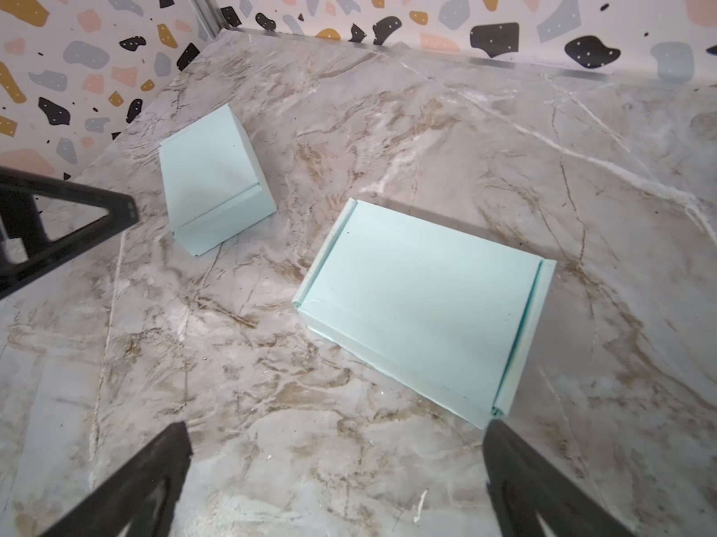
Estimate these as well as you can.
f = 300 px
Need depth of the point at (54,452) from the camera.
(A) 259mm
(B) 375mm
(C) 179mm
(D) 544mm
A

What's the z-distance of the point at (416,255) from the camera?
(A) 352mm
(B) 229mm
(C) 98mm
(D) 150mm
B

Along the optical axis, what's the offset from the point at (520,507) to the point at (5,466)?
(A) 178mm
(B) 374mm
A

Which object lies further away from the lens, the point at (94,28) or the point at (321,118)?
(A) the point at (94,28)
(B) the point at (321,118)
A

